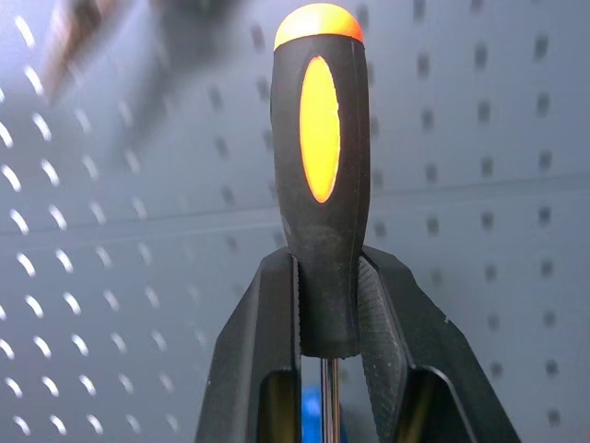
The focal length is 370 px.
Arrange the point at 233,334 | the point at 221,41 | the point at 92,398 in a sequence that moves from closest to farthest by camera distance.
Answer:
1. the point at 233,334
2. the point at 221,41
3. the point at 92,398

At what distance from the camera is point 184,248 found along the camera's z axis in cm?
17.4

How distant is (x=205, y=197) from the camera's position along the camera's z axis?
0.170 metres

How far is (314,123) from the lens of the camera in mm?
80

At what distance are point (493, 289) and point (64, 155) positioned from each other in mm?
209

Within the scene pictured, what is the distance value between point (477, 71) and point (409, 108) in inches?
1.23

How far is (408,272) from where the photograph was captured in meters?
0.078

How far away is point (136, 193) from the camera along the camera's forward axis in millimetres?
171

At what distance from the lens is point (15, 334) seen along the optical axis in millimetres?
184

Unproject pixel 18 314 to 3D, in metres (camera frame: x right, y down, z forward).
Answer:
(-0.141, 0.046, 0.183)

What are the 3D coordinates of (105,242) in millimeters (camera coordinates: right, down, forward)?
(-92, 9, 175)

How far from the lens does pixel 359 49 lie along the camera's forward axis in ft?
0.270

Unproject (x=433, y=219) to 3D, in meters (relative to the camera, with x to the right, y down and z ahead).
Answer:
(0.063, -0.002, 0.164)

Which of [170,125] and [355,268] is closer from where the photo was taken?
[355,268]

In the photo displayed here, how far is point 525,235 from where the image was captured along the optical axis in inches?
6.34

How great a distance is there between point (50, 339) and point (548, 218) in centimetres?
24.6

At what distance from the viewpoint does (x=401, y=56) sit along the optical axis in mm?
151

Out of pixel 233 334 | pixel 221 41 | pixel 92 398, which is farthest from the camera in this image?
pixel 92 398

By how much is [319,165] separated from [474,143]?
108mm

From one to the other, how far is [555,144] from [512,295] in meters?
0.069

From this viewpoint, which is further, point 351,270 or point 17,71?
point 17,71

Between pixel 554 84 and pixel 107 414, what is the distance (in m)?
0.262

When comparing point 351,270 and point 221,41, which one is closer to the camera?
point 351,270
